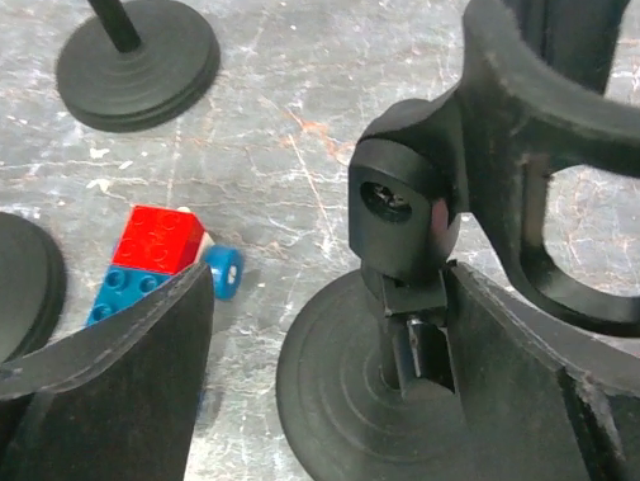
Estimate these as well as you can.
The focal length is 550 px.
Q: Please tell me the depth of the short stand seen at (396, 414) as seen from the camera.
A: 238 millimeters.
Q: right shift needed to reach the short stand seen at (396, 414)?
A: Yes.
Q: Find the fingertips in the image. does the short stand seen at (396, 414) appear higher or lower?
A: Lower.
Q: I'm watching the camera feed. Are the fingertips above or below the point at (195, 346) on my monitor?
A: Above.
